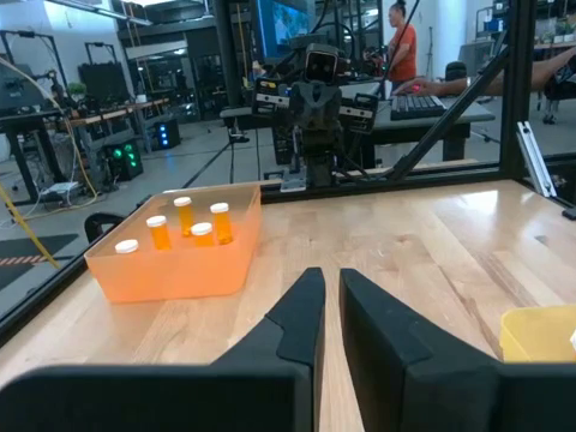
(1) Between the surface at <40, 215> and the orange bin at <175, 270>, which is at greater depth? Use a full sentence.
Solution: Comparing the orange bin at <175, 270> and the surface at <40, 215>, the more distant object is the surface at <40, 215>.
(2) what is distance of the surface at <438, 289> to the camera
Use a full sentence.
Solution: The surface at <438, 289> lies at roughly 41.3 cm from the camera.
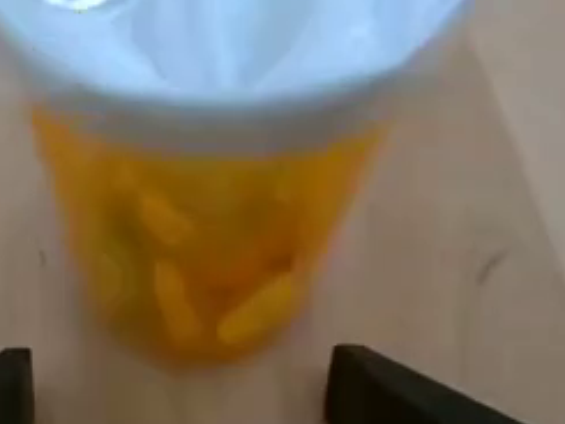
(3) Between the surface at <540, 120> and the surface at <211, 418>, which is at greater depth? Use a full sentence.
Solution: Comparing the surface at <211, 418> and the surface at <540, 120>, the more distant object is the surface at <540, 120>.
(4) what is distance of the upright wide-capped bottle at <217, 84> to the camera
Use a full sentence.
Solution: The upright wide-capped bottle at <217, 84> lies at roughly 6.1 cm from the camera.
